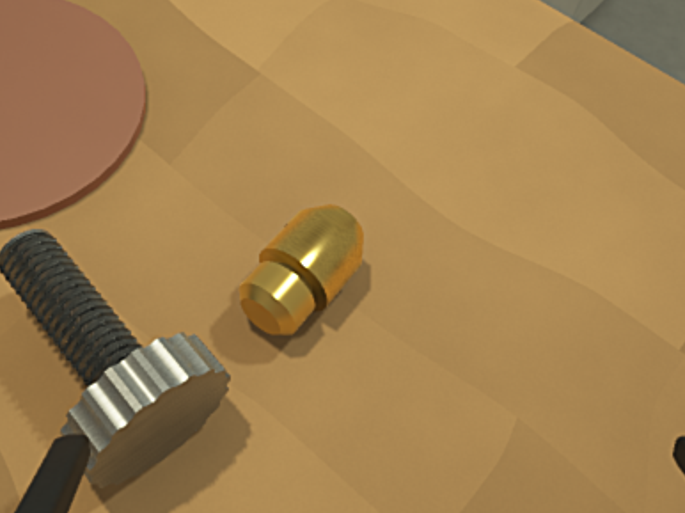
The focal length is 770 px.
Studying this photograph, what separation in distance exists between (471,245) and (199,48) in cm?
11.6

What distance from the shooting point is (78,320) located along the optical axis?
0.578ft

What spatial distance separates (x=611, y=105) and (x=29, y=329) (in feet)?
0.667

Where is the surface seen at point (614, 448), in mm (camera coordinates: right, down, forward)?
(71, 50, 203)

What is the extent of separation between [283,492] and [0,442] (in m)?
0.070

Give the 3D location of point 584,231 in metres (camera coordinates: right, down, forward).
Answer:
(0.075, -0.008, 0.240)

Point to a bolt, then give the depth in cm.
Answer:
[130,393], 15.6 cm

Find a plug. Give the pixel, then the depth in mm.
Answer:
(302, 268), 197 mm

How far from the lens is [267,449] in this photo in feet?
0.628

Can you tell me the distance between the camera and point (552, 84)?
27.3 cm

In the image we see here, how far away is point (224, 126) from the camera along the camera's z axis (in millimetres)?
246

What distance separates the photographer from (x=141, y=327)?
205 mm

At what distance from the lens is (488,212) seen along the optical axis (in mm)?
240

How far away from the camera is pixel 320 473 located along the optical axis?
19.0cm

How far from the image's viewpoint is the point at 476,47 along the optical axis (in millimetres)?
279
